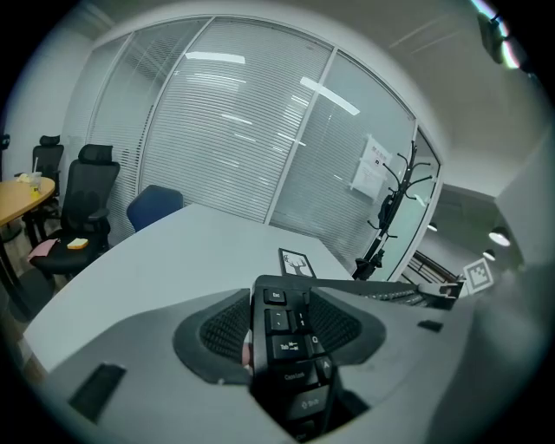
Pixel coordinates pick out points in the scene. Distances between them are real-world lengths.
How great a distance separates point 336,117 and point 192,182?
1118mm

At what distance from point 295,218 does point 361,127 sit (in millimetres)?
915

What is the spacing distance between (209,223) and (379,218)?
45.35 inches

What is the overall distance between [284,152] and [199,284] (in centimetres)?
83.7

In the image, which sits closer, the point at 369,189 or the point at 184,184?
the point at 184,184

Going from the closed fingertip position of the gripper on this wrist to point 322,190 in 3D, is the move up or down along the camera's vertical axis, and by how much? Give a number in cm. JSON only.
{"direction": "up", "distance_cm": 29.6}

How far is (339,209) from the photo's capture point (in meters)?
0.992

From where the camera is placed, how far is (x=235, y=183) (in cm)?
80.6

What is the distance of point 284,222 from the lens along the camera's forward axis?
962 mm

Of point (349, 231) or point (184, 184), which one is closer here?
point (184, 184)

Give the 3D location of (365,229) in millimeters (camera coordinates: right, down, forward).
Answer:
(824, 62, 1105)

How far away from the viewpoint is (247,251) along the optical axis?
0.525 metres

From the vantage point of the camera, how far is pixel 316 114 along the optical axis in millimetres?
721

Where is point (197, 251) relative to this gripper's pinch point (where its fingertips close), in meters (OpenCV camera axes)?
(-0.293, 0.045, 0.292)

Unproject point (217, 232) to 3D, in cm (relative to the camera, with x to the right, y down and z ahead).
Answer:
(-28.7, 4.6, 56.5)

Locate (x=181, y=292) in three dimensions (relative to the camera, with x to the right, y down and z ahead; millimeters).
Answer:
(-232, 167, 243)

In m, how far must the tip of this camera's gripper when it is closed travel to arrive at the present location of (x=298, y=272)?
0.419

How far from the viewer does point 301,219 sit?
0.975m

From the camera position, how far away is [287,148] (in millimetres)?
780

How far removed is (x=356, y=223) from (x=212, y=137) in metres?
1.307

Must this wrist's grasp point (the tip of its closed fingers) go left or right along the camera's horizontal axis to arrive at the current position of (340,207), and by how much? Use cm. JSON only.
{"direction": "right", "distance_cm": 48.7}

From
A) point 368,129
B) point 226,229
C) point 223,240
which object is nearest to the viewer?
point 223,240

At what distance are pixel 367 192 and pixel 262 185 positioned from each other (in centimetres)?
87.4

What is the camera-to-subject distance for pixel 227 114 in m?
0.644

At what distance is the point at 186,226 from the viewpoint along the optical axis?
1.656ft

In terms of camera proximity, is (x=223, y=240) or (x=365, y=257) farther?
(x=365, y=257)

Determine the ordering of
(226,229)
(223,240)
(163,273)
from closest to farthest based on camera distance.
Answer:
(163,273) < (223,240) < (226,229)
